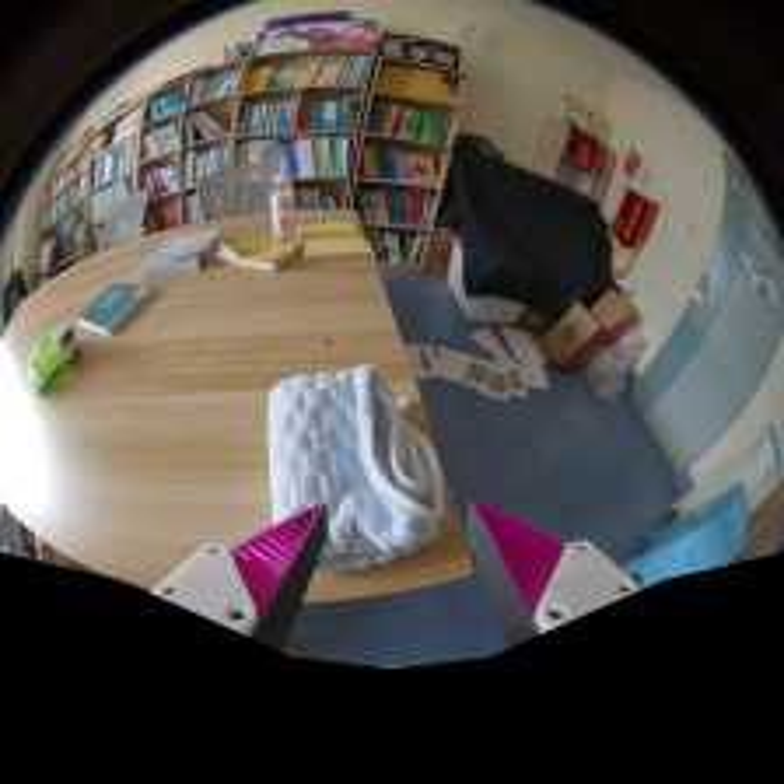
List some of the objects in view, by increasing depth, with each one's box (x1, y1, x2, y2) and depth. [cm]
1. light blue towel: [270, 364, 444, 570]; 31.2 cm
2. gray book: [140, 231, 220, 280]; 61.3 cm
3. white bottle: [270, 154, 298, 242]; 65.4 cm
4. yellow book: [217, 238, 304, 270]; 66.7 cm
5. yellow book: [301, 220, 374, 262]; 76.8 cm
6. gray chair: [200, 164, 273, 220]; 118.2 cm
7. cardboard box: [592, 290, 637, 346]; 151.2 cm
8. cardboard box: [542, 304, 602, 371]; 152.5 cm
9. black cloth cover: [438, 136, 616, 312]; 158.8 cm

